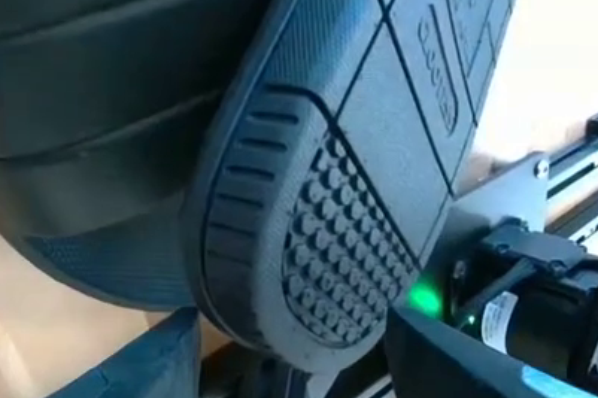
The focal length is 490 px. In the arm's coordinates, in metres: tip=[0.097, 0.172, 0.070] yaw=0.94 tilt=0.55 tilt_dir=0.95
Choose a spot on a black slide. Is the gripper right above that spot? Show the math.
Black slide: pixel (334, 227)
Going straight down, the gripper lands at: (301, 326)
Error right in the picture ≈ 0.005 m
Error up in the picture ≈ 0.024 m
Picture right, in the arm's axes = (cos(yaw), sin(yaw)) = (cos(0.94), sin(0.94)) = (0.590, 0.808)
Picture up, in the arm's axes = (-sin(yaw), cos(yaw)) = (-0.808, 0.590)
Move = error right × picture right + error up × picture up = 0.005 × (0.590, 0.808) + 0.024 × (-0.808, 0.590) = (-0.016, 0.018) m
New position = tip + move = (0.097, 0.172) + (-0.016, 0.018) = (0.081, 0.190) m
Distance to move = √((-0.016)² + 0.018²) = 0.024 m
Lined up (within 0.02 m)? 0.024 ≥ 0.02, so no
